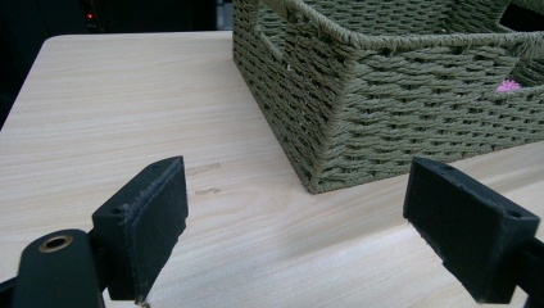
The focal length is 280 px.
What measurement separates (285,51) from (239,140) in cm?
9.1

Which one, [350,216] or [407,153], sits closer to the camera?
[350,216]

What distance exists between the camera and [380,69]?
170mm

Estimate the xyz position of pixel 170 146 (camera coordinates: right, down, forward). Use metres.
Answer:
(-0.092, -0.007, 0.251)

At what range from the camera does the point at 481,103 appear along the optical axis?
23.0 centimetres

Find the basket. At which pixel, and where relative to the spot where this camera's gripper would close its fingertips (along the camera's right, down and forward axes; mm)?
(327, 121), offset (28, -30, 76)

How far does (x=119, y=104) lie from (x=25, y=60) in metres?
1.060

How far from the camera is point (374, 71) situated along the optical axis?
6.64 inches

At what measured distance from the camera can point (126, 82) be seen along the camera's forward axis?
32.0 cm

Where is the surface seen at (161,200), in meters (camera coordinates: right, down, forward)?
(-0.032, 0.014, 0.081)

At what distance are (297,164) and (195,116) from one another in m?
0.122

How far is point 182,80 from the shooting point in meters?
0.337

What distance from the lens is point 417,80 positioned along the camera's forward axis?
0.187m

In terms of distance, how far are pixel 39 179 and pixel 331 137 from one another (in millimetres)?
223

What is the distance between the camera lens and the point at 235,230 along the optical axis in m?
0.198

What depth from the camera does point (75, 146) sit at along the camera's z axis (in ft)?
0.787

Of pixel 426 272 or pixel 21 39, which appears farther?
pixel 21 39

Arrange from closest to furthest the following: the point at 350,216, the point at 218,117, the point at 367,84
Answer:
the point at 367,84 < the point at 350,216 < the point at 218,117
